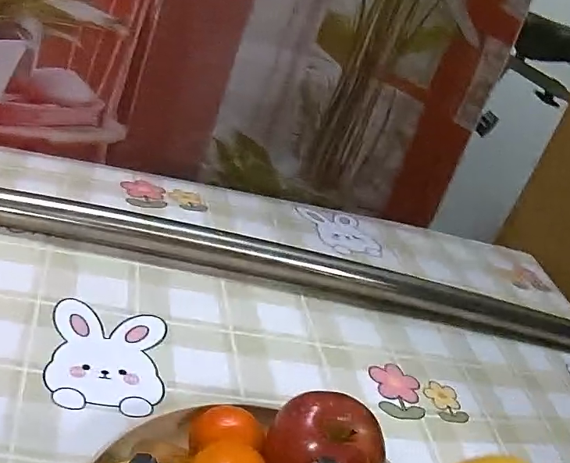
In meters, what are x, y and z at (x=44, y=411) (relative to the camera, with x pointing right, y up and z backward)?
(-0.124, -0.091, -0.270)

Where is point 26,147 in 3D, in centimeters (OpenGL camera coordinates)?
(-32.5, 11.7, -68.8)

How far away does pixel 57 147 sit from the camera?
0.70 meters

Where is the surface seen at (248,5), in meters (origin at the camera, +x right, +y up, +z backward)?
(-0.039, 0.281, -0.681)

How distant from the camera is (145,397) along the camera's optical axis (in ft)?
1.00

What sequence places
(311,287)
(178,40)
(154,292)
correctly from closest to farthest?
(154,292), (311,287), (178,40)

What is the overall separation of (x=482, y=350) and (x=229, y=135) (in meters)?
0.44

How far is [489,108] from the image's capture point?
1.09 metres

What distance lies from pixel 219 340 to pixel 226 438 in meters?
0.13

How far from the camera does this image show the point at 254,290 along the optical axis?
0.44 metres

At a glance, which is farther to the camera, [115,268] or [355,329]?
[355,329]

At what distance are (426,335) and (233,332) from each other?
6.95 inches

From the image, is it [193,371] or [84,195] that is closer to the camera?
[193,371]

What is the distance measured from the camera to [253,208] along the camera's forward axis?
56.7 cm

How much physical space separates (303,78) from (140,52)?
0.21 meters

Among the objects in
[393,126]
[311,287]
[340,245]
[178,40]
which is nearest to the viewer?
[311,287]

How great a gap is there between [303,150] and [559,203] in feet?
1.18

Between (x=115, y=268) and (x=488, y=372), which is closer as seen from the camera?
(x=115, y=268)

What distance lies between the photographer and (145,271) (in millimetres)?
408

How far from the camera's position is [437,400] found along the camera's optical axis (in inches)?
15.67

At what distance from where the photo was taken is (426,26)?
0.75 m

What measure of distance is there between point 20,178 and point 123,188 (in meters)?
0.09

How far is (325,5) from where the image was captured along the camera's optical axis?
704 mm
